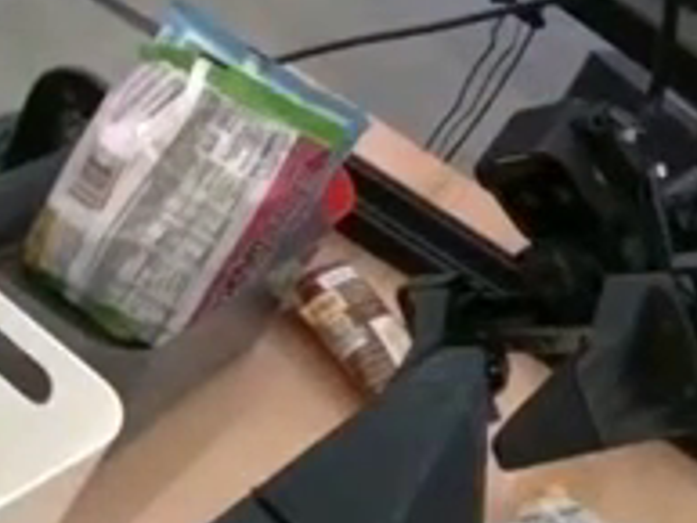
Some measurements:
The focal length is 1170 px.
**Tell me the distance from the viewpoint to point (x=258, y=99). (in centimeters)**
59.6 cm

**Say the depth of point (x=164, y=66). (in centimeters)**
60.5 cm

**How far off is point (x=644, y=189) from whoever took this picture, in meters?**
0.429 m

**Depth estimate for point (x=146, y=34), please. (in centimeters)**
283.4 cm

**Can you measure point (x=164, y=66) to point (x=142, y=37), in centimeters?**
228.9 cm

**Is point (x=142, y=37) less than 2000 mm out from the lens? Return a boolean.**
False

